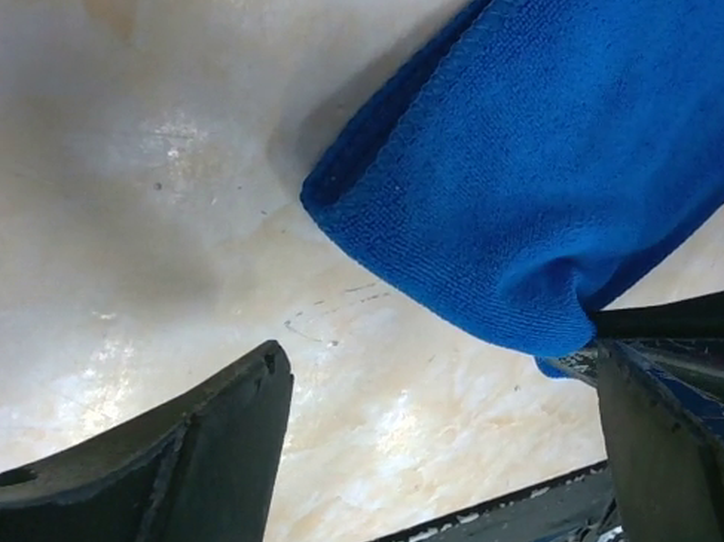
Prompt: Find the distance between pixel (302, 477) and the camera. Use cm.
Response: Approximately 22.9 centimetres.

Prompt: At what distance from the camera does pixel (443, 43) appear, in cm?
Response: 15.0 centimetres.

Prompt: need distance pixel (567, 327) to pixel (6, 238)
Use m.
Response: They're about 0.157 metres apart.

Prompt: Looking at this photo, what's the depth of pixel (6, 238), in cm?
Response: Depth: 12.7 centimetres.

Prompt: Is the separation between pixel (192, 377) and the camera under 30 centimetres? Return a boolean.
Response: true

